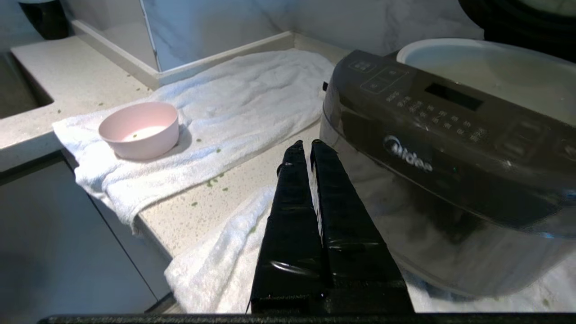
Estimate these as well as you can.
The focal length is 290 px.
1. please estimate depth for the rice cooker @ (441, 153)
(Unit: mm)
190 mm.
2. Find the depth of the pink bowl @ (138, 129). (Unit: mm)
498 mm.
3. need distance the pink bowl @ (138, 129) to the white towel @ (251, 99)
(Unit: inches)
8.6 in.
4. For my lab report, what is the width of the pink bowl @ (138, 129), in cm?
11.9 cm.
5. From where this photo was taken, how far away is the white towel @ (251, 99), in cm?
59.7 cm.
